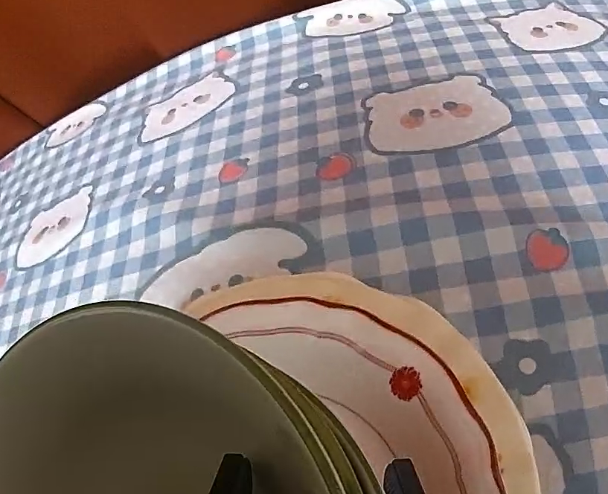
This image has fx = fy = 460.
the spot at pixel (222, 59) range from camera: 446 mm
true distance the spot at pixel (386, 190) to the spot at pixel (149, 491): 211 mm
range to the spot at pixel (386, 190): 272 mm
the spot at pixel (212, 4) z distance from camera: 438 mm
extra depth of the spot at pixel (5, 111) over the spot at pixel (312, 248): 229 mm
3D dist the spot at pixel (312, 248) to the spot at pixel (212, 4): 334 mm
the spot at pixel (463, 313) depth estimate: 211 mm
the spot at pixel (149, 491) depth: 115 mm
